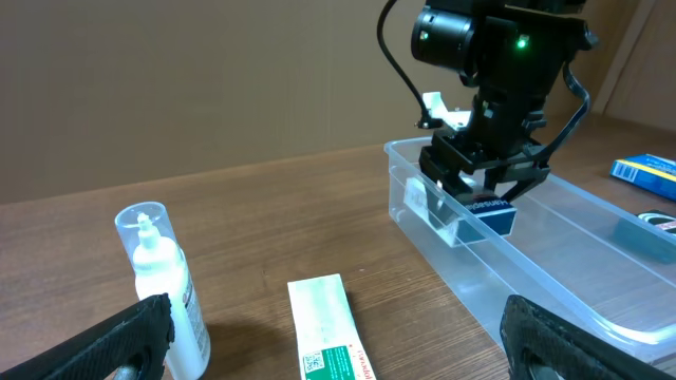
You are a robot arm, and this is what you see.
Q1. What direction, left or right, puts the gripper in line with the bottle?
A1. Left

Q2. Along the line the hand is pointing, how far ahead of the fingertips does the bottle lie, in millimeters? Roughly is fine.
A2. 108 mm

